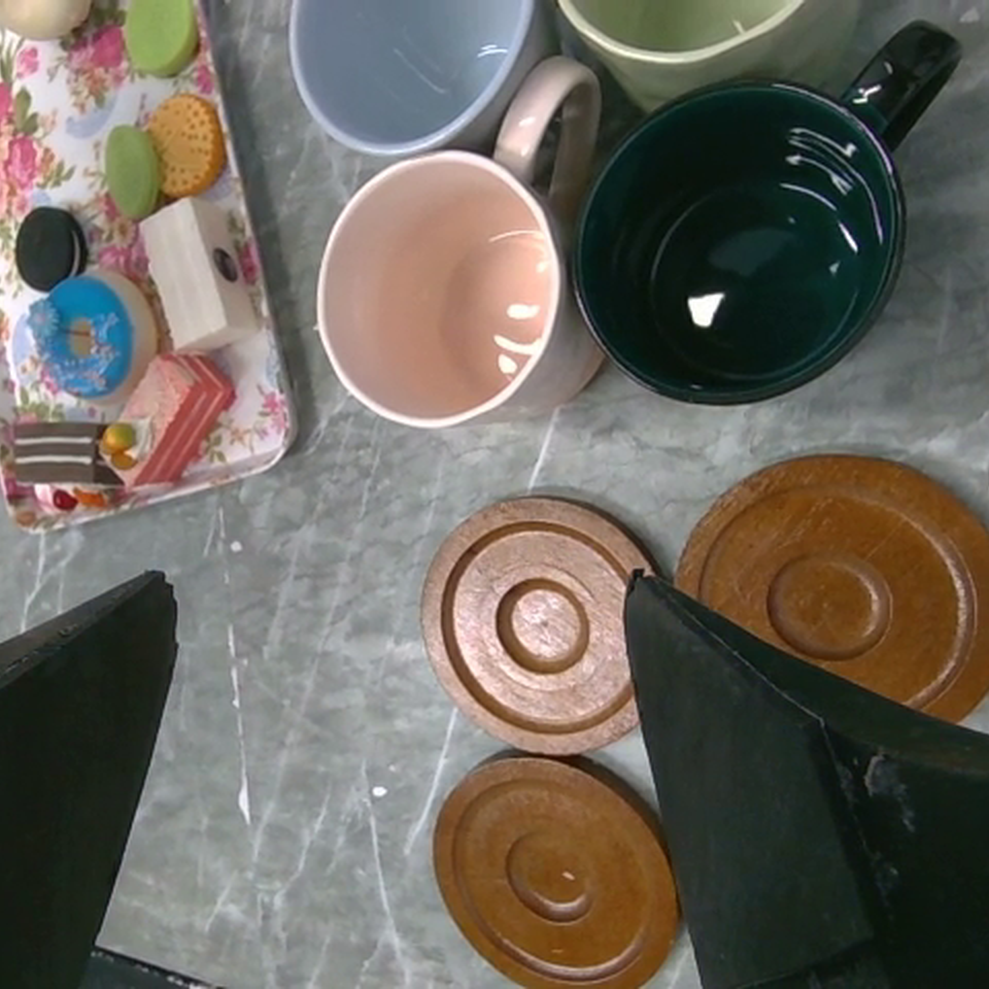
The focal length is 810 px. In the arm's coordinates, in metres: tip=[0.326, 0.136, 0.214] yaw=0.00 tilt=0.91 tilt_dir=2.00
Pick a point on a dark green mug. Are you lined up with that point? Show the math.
Dark green mug: pixel (744, 225)
Where the gripper would land if it went straight down: (654, 502)
Gap right in the image: about 0.034 m
Gap up in the image: about 0.103 m
Image right, in the arm's axes = (cos(yaw), sin(yaw)) = (cos(0.00), sin(0.00)) = (1.000, 0.000)
Image up, in the arm's axes = (-sin(yaw), cos(yaw)) = (0.000, 1.000)
Move = gap right * image right + gap up * image up = 0.034 * (1.000, 0.000) + 0.103 * (0.000, 1.000) = (0.034, 0.103) m
Target = tip + move = (0.326, 0.136) + (0.034, 0.103) = (0.360, 0.239) m
Distance to move = sqrt(0.034^2 + 0.103^2) = 0.108 m
Lined up (within 0.02 m)? 0.108 >= 0.02, so no
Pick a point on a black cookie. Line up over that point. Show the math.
Black cookie: pixel (52, 246)
Where the gripper would land if it went straight down: (654, 502)
Gap right in the image: about -0.318 m
Gap up in the image: about 0.130 m
Image right, in the arm's axes = (cos(yaw), sin(yaw)) = (cos(0.00), sin(0.00)) = (1.000, 0.000)
Image up, in the arm's axes = (-sin(yaw), cos(yaw)) = (0.000, 1.000)
Move = gap right * image right + gap up * image up = -0.318 * (1.000, 0.000) + 0.130 * (0.000, 1.000) = (-0.318, 0.130) m
Target = tip + move = (0.326, 0.136) + (-0.318, 0.130) = (0.008, 0.266) m
Distance to move = sqrt((-0.318)^2 + 0.130^2) = 0.344 m
Lined up to begin with (within 0.02 m)? 0.344 >= 0.02, so no
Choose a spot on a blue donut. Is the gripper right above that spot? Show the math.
Blue donut: pixel (79, 303)
Where the gripper would land if it went straight down: (654, 502)
Gap right in the image: about -0.277 m
Gap up in the image: about 0.094 m
Image right, in the arm's axes = (cos(yaw), sin(yaw)) = (cos(0.00), sin(0.00)) = (1.000, 0.000)
Image up, in the arm's axes = (-sin(yaw), cos(yaw)) = (0.000, 1.000)
Move = gap right * image right + gap up * image up = -0.277 * (1.000, 0.000) + 0.094 * (0.000, 1.000) = (-0.277, 0.094) m
Target = tip + move = (0.326, 0.136) + (-0.277, 0.094) = (0.049, 0.230) m
Distance to move = sqrt((-0.277)^2 + 0.094^2) = 0.293 m
Lined up (within 0.02 m)? 0.293 >= 0.02, so no
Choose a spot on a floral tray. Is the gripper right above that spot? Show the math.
Floral tray: pixel (21, 114)
Where the gripper would land if it went straight down: (654, 502)
Gap right in the image: about -0.355 m
Gap up in the image: about 0.211 m
Image right, in the arm's axes = (cos(yaw), sin(yaw)) = (cos(0.00), sin(0.00)) = (1.000, 0.000)
Image up, in the arm's axes = (-sin(yaw), cos(yaw)) = (0.000, 1.000)
Move = gap right * image right + gap up * image up = -0.355 * (1.000, 0.000) + 0.211 * (0.000, 1.000) = (-0.355, 0.211) m
Target = tip + move = (0.326, 0.136) + (-0.355, 0.211) = (-0.029, 0.347) m
Distance to move = sqrt((-0.355)^2 + 0.211^2) = 0.413 m
Lined up (within 0.02 m)? 0.413 >= 0.02, so no
